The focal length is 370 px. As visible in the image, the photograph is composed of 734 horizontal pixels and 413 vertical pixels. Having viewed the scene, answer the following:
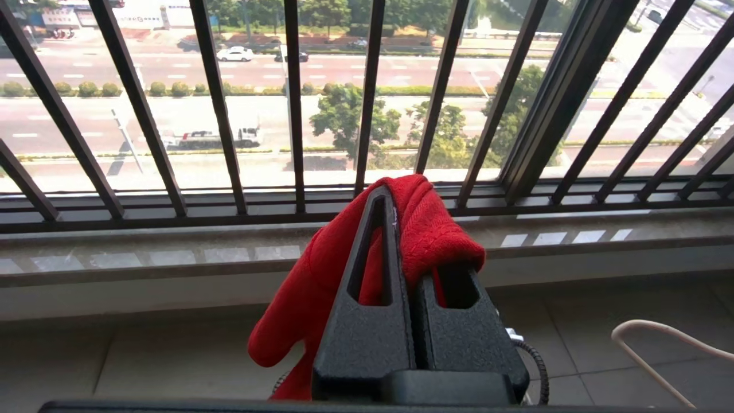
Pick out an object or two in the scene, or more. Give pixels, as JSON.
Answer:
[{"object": "garment", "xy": [436, 235]}]

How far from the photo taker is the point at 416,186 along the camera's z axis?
0.13 metres

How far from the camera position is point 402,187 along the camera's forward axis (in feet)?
0.43

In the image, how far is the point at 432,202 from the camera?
0.12m
